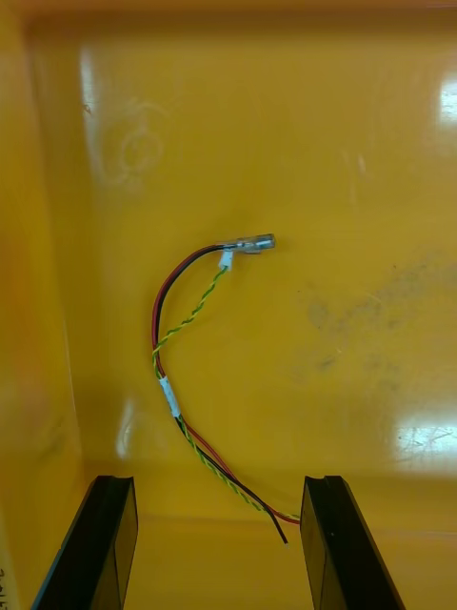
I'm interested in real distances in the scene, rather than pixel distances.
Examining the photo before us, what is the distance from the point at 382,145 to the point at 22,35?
0.16 meters

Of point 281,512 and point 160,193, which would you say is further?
point 281,512

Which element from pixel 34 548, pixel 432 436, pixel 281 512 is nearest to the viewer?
pixel 34 548

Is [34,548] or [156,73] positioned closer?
[156,73]

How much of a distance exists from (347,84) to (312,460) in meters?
0.19

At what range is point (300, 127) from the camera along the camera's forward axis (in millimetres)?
162

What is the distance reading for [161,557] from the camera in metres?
0.21

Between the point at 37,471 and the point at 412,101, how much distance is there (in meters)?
0.24

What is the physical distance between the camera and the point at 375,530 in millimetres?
226

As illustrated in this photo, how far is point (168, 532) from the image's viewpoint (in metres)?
0.23

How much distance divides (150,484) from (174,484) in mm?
15

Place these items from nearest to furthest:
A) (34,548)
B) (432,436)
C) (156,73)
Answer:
(156,73) → (34,548) → (432,436)

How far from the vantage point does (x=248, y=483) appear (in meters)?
0.22

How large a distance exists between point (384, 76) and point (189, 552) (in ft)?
0.86

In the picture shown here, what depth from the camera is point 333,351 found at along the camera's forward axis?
19.2 centimetres

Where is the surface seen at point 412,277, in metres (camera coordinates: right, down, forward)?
(0.092, -0.013, 0.178)

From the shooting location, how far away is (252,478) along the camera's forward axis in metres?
0.22

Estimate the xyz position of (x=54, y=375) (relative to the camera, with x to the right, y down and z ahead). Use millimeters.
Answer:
(-86, 36, 194)

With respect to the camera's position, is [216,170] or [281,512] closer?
[216,170]

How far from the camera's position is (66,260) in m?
0.19

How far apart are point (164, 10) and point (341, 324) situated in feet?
0.52

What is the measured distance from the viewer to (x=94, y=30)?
0.509ft

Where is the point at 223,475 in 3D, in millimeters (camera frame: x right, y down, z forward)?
(2, 100, 219)
